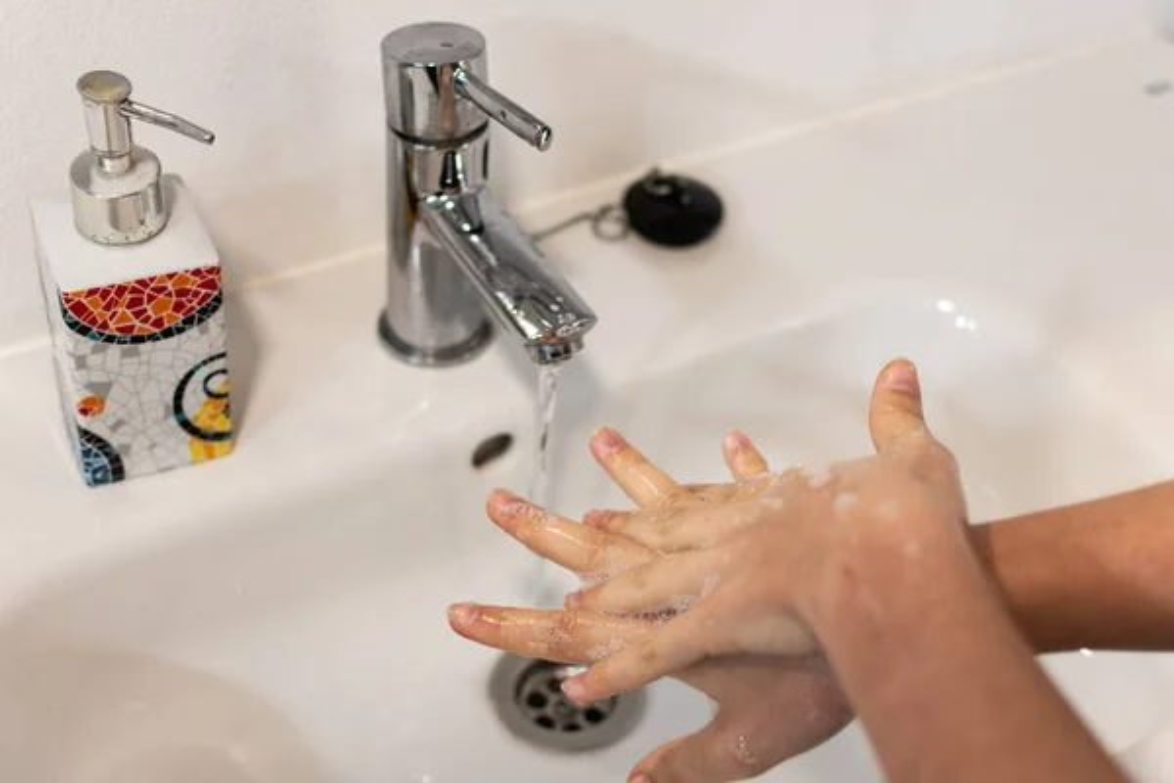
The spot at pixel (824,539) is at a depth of 637 millimeters.
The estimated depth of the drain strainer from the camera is 886 millimeters.
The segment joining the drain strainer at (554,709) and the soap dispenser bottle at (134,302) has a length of 265 millimeters.
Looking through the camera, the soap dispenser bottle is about 759 millimeters away.
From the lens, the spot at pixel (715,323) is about 911 millimeters away.
